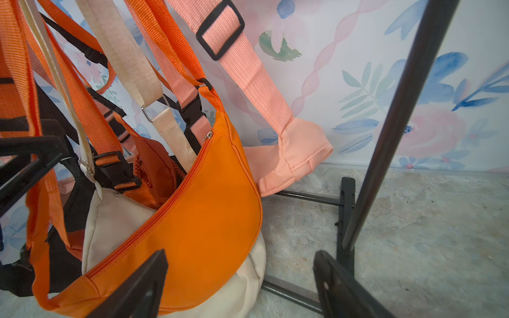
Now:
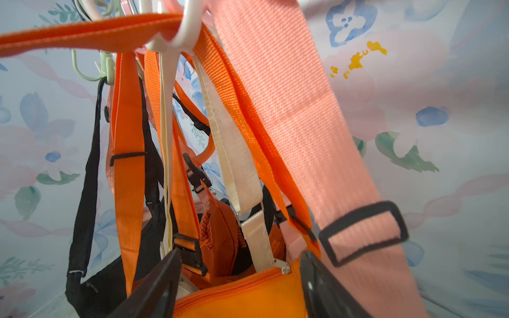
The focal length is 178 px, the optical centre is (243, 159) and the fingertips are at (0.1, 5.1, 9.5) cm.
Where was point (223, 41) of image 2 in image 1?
out of view
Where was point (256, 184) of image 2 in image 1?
[150, 70]
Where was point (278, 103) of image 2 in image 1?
out of view
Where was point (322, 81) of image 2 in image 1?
out of view
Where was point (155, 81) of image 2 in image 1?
out of view
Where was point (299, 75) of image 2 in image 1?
out of view
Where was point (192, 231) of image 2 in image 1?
[112, 146]
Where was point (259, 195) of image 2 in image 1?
[157, 84]
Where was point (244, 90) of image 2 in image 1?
out of view
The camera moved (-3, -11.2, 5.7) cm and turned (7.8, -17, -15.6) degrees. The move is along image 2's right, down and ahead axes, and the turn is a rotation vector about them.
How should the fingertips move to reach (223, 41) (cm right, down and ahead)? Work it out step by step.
Same point in image 1: out of view, so can't triangulate
Depth ≈ 9.1 cm
Right of the camera ≈ -1.0 cm
Down from the camera ≈ -5.6 cm
From the fingertips = (right, down, depth) − fingertips = (-1.0, -5.6, 9.1) − (0.1, 5.1, 9.5) = (-1.1, -10.7, -0.4) cm
Between the fingers? no
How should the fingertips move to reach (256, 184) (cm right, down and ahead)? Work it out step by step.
Same point in image 1: (150, 70)
Lens distortion: small, but non-square pixels can throw off triangulation
Depth ≈ 19.2 cm
Right of the camera ≈ 1.4 cm
Down from the camera ≈ 2.5 cm
From the fingertips = (right, down, depth) − fingertips = (1.4, 2.5, 19.2) − (0.1, 5.1, 9.5) = (1.3, -2.6, 9.7) cm
Between the fingers? no
